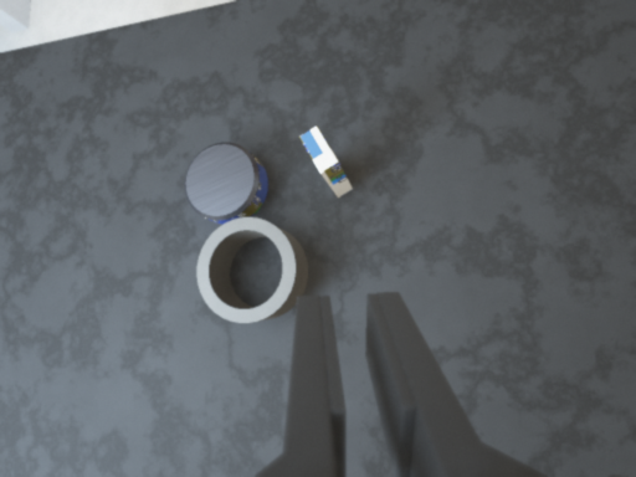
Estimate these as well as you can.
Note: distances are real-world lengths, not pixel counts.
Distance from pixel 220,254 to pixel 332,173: 14.5 cm
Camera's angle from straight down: 15°
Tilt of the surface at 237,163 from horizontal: 0°
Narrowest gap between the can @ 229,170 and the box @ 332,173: 5.9 cm
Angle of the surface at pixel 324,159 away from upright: 89°
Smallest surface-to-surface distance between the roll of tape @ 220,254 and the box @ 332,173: 6.3 cm
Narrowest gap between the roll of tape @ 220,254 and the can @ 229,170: 0.9 cm
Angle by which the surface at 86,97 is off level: 0°
